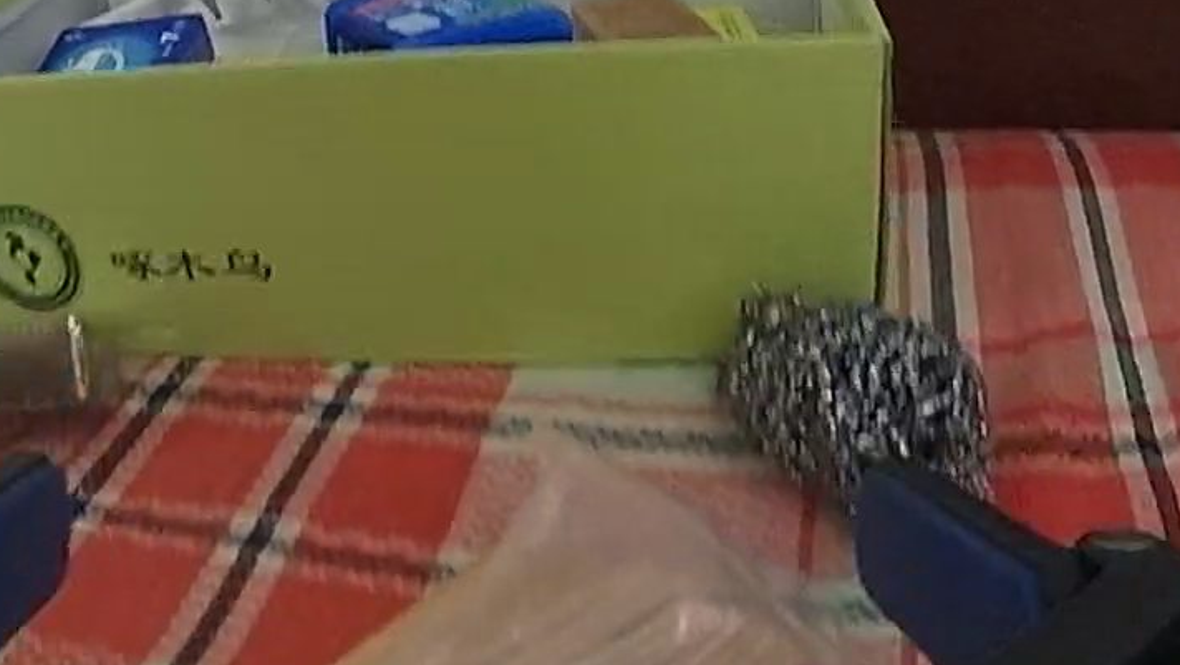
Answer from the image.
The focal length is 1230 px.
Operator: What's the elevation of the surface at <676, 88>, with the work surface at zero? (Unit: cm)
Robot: Its height is 7.6 cm.
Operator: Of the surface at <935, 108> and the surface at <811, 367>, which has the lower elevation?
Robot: The surface at <935, 108> is lower.
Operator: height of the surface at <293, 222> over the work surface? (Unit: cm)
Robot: Its height is 4.3 cm.
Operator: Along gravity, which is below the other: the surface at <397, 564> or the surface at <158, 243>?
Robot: It's the surface at <397, 564>.
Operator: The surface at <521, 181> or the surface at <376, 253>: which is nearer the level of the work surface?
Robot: The surface at <376, 253> is lower.
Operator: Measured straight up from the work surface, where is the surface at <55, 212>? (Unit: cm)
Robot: It's 4.6 cm up.
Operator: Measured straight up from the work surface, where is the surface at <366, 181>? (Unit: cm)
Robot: It's 5.4 cm up.
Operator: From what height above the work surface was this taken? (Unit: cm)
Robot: It's 18.9 cm up.
